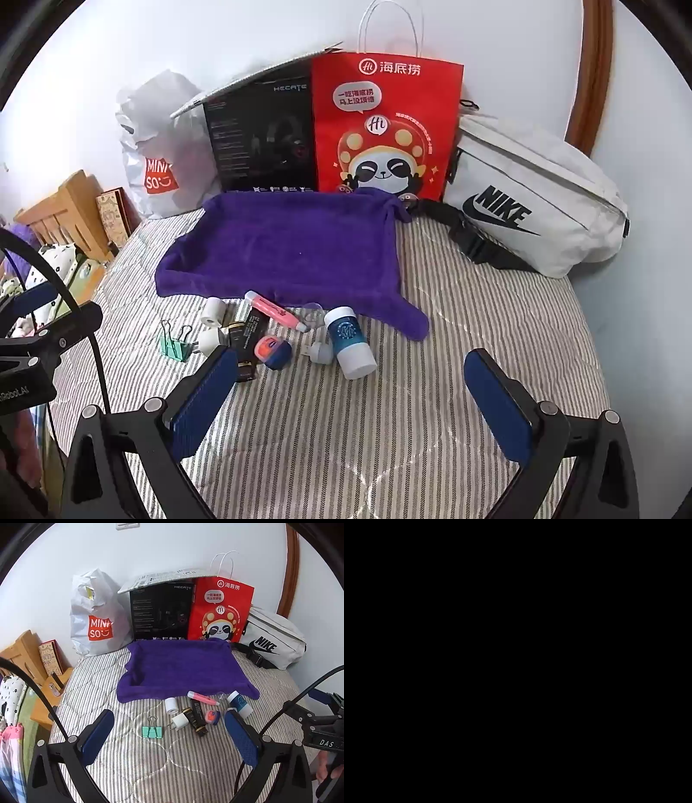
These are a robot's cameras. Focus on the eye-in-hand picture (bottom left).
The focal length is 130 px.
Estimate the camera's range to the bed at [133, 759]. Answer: approx. 221 millimeters
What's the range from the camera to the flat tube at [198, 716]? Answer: approx. 281 millimeters
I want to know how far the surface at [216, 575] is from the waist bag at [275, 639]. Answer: approx. 347 millimeters
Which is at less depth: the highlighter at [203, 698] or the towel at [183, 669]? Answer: the highlighter
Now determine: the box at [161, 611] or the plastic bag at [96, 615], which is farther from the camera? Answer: the box
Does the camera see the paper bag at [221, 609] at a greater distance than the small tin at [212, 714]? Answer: yes
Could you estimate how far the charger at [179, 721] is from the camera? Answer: approx. 267 millimeters
